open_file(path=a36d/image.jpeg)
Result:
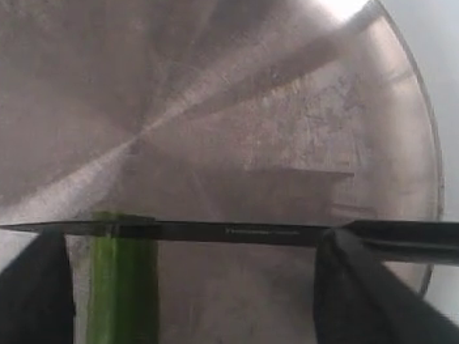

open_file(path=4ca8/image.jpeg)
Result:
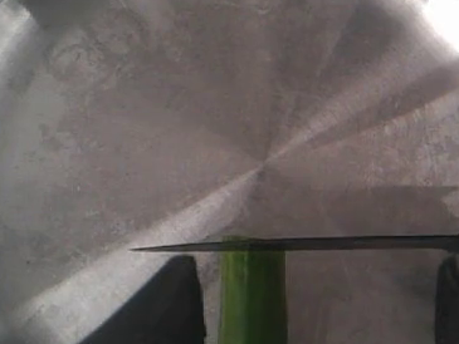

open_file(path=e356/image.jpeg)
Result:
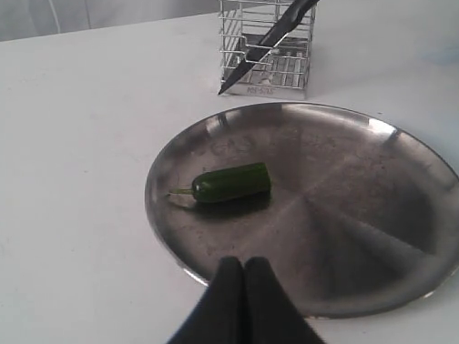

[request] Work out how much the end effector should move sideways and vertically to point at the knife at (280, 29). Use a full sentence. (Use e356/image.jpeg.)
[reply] To point right at the knife at (280, 29), I need to shift 1.7 inches right and 1.8 inches up.
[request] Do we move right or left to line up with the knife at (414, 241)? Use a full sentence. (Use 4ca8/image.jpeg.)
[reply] With the gripper as reference, the knife at (414, 241) sits to the right.
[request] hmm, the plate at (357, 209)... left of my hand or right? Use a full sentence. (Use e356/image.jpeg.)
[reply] Relative to the gripper, the plate at (357, 209) is on the right.
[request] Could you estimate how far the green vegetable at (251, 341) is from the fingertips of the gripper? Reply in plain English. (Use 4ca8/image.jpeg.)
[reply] Straight-line range from the fingertips to the green vegetable at (251, 341): 4.5 inches.
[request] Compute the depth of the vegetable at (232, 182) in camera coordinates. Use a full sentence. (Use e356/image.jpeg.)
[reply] The vegetable at (232, 182) is at a depth of 14.0 inches.
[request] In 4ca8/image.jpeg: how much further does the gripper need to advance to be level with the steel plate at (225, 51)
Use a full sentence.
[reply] The approach-axis offset between the TCP and the steel plate at (225, 51) is 7.4 inches.
